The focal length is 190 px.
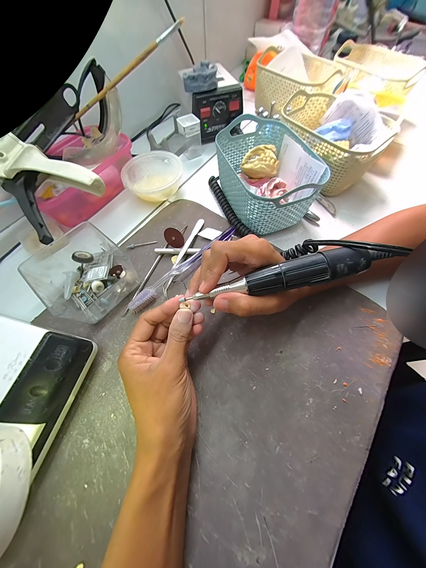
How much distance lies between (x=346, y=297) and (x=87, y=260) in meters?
0.352

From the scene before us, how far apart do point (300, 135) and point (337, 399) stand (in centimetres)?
37.6

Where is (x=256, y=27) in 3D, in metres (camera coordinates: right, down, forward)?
(0.124, -0.727, 0.548)

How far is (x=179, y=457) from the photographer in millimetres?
156

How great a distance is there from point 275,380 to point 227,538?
0.137 m

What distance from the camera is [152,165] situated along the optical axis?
33.6cm

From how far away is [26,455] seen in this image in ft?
0.358

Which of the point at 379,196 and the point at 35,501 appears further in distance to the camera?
the point at 379,196

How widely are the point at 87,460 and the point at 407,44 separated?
123.7 cm

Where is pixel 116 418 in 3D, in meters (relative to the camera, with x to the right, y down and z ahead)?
(-0.104, 0.145, 0.209)

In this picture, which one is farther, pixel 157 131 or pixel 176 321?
pixel 157 131

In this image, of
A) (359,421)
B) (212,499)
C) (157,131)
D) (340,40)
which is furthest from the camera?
(340,40)

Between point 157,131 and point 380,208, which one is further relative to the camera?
point 157,131

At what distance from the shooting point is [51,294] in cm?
23.4

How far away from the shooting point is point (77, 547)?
0.551 feet

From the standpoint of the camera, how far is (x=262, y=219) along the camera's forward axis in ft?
0.888

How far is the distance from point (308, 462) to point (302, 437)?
19 millimetres

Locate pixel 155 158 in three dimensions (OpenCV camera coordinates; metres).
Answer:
(-0.102, -0.224, 0.343)

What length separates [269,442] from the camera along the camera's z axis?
7.74 inches

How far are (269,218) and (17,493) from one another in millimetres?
318

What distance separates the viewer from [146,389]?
16.5 cm

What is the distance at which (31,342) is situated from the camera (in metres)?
0.179

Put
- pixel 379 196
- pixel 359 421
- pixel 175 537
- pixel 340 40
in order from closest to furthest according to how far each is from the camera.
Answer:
pixel 175 537, pixel 359 421, pixel 379 196, pixel 340 40
